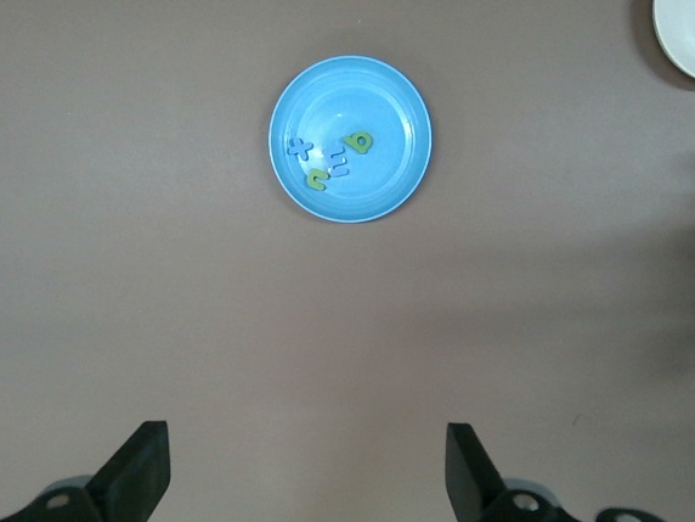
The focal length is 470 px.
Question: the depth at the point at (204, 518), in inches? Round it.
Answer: Roughly 26in from the viewpoint.

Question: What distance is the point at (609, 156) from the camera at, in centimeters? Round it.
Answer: It's roughly 60cm from the lens.

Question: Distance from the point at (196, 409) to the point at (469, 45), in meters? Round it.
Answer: approx 0.60m

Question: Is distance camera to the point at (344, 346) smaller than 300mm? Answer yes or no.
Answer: No

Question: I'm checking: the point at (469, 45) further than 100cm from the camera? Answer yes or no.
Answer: No

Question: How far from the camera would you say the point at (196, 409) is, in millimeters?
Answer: 651mm, roughly.

